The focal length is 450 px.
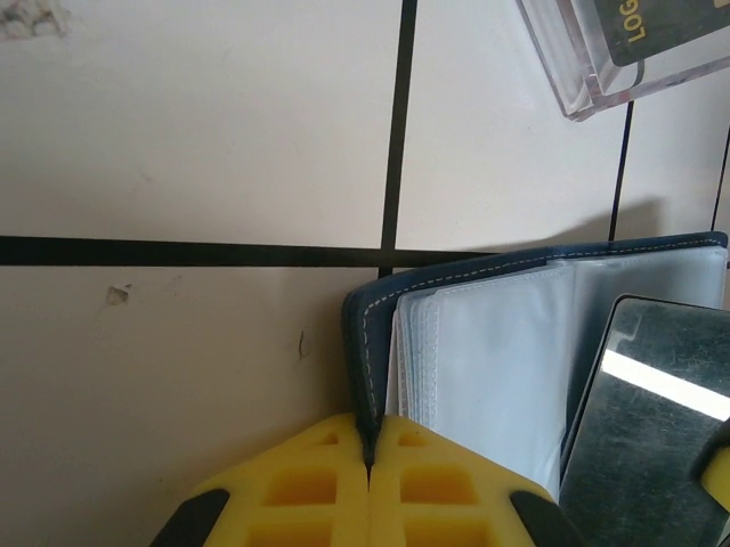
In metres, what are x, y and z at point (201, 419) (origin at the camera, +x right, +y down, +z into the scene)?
(-0.028, 0.025, 0.078)

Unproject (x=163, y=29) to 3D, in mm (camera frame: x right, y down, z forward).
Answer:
(-29, -36, 66)

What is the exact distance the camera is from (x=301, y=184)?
8.3 cm

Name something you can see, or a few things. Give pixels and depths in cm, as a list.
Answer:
- dark glossy credit card [651, 423]: 13.2 cm

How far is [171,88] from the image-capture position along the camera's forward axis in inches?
2.66

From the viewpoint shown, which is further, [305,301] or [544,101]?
[544,101]

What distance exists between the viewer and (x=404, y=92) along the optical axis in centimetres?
9.3

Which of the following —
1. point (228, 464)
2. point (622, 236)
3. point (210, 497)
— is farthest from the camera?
point (622, 236)

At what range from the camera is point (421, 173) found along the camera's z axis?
0.100 metres

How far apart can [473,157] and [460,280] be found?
30 mm

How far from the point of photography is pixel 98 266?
65mm

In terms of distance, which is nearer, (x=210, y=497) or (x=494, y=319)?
(x=210, y=497)

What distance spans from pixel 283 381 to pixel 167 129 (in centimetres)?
4.9

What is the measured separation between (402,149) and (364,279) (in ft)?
0.094

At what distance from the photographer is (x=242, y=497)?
0.063 metres

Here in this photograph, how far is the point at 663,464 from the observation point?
136 mm

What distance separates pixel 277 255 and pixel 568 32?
0.311ft

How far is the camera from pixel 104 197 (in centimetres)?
6.5
